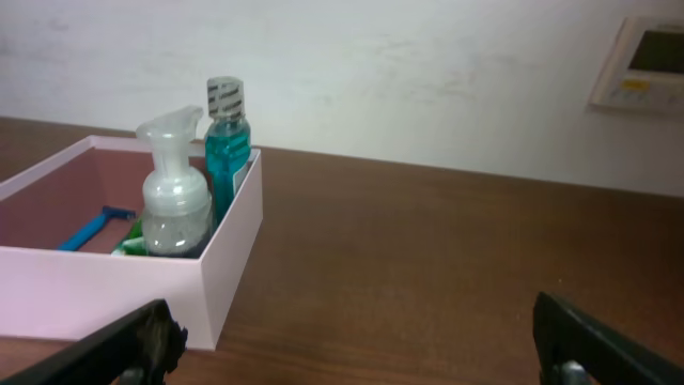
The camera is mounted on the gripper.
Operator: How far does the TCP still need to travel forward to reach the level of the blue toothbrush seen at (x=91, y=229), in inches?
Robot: 9.7 inches along the approach axis.
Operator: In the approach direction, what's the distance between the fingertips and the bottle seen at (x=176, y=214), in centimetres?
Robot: 13.3 centimetres ahead.
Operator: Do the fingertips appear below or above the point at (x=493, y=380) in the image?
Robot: In the image, the fingertips are above the point at (x=493, y=380).
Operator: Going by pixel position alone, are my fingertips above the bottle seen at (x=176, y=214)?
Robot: No.
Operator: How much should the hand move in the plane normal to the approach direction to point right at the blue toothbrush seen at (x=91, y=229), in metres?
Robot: Shift 0.268 metres left and 0.119 metres down.
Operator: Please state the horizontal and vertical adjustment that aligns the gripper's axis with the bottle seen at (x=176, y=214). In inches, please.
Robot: Go 4.3 inches left and 1.6 inches down.
